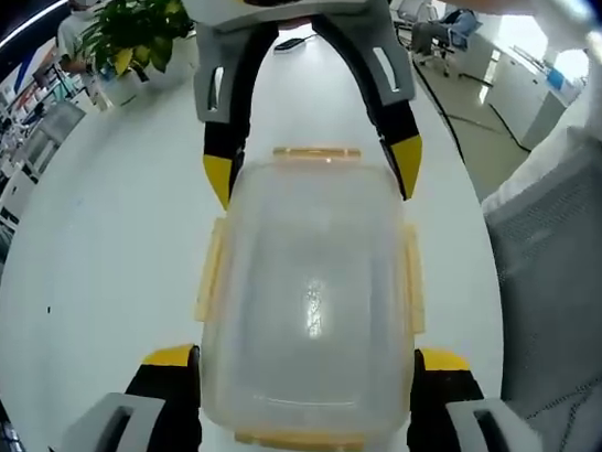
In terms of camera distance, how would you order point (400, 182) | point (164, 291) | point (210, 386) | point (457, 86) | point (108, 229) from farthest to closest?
point (457, 86), point (108, 229), point (164, 291), point (400, 182), point (210, 386)

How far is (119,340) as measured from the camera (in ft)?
0.542

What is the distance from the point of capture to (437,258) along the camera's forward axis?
18.3 centimetres

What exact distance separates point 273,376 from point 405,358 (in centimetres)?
7.3

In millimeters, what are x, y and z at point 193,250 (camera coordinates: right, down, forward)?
(-104, 23, 209)

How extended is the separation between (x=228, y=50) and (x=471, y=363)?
0.284 metres

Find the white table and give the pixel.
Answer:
(101, 256)

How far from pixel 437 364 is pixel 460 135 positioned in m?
2.048

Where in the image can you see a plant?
(135, 41)

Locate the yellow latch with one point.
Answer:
(213, 269)

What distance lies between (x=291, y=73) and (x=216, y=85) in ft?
1.126

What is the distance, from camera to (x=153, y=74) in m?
0.411

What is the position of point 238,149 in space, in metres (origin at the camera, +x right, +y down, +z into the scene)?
(-0.040, -0.049, 0.140)

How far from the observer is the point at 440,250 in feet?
0.610

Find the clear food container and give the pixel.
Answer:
[309, 300]

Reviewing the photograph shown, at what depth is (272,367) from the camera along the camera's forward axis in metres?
0.111

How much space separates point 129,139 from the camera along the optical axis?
35.2 cm

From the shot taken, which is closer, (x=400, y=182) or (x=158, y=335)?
(x=400, y=182)

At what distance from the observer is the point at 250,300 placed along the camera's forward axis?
0.435 feet

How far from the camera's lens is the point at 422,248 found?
0.189m

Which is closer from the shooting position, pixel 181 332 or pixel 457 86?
pixel 181 332

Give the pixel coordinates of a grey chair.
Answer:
(559,289)
